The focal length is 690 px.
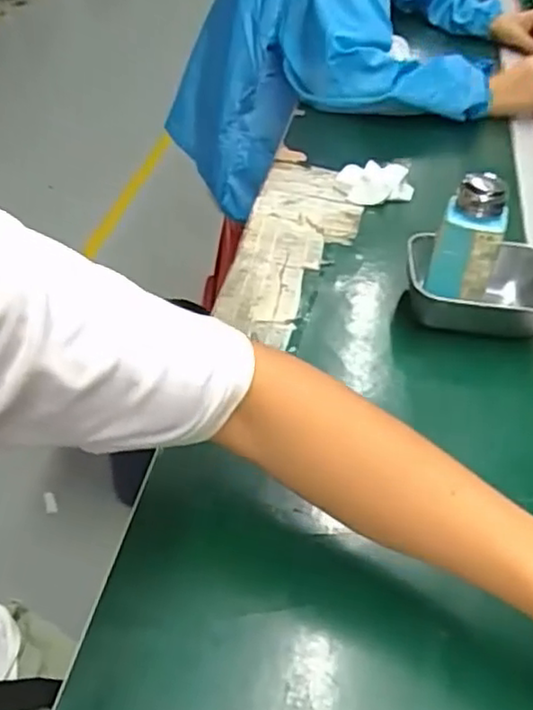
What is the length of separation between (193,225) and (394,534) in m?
1.374

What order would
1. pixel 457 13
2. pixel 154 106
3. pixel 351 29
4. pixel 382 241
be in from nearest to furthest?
pixel 382 241 → pixel 351 29 → pixel 457 13 → pixel 154 106

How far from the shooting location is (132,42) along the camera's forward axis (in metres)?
1.607

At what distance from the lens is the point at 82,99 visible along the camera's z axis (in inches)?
66.40

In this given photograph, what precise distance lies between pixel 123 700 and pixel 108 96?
156.3cm

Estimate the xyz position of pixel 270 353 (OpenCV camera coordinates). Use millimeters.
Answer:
(3, -1, 418)

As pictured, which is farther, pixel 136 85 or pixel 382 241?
pixel 136 85

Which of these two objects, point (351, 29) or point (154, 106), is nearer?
point (351, 29)

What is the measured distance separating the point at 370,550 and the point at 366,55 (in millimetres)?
714

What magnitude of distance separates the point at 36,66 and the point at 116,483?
1063mm

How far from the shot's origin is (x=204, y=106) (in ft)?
4.043

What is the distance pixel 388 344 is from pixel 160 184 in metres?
1.146

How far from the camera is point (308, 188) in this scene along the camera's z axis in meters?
0.814

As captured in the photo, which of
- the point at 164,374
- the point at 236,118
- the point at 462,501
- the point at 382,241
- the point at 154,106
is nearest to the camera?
the point at 164,374

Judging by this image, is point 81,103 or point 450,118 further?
point 81,103

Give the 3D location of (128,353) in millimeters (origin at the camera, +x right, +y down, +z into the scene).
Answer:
(-66, -1, 328)

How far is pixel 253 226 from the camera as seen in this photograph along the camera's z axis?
74.4 cm

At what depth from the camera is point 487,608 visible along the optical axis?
44.5 cm

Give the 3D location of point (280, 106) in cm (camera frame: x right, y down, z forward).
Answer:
(2.3, -40.5, 114.4)

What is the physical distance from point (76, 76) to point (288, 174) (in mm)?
1080

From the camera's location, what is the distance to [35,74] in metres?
1.691

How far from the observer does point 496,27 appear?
4.054 feet

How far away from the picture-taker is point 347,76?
0.950 m
